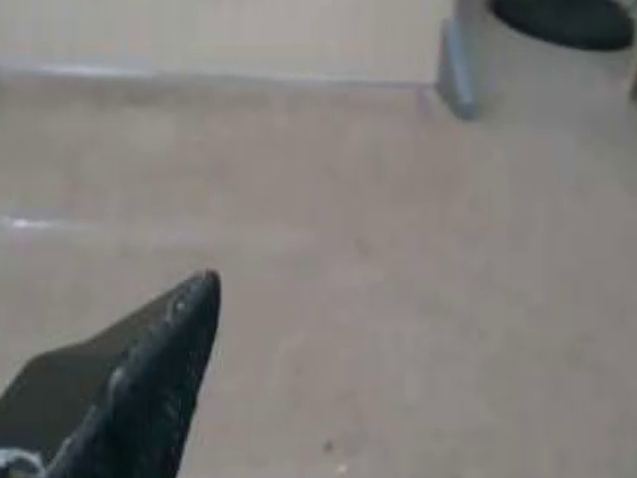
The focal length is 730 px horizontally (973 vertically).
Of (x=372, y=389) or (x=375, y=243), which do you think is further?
(x=375, y=243)

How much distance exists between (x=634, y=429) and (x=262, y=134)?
2.279 ft

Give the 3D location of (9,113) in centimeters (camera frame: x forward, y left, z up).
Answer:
(119.6, 46.0, 14.0)

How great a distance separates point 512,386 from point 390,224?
304 millimetres

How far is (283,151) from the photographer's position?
3.849 feet

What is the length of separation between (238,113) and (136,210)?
1.003 feet

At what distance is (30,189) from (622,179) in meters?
0.92

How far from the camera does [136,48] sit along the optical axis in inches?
52.64

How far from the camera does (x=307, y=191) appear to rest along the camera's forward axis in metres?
1.09

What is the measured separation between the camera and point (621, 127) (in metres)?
1.38

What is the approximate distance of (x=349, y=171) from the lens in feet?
3.74

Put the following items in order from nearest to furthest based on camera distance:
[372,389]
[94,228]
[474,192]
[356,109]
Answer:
1. [372,389]
2. [94,228]
3. [474,192]
4. [356,109]

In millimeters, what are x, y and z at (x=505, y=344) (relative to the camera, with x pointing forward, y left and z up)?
(841, -223, -94)

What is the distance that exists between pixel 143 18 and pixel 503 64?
75.0 centimetres

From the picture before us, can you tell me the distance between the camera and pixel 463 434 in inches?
28.72

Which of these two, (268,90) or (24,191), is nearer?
(24,191)

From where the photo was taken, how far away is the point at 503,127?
1.33 meters

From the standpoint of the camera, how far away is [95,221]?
0.98 metres

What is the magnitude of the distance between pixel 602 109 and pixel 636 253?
49.8 cm

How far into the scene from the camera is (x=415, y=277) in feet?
3.08

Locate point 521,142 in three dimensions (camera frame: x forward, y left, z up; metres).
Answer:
(1.290, -0.370, 0.132)

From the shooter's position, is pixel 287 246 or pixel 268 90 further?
pixel 268 90

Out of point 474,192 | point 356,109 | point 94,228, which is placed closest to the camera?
point 94,228
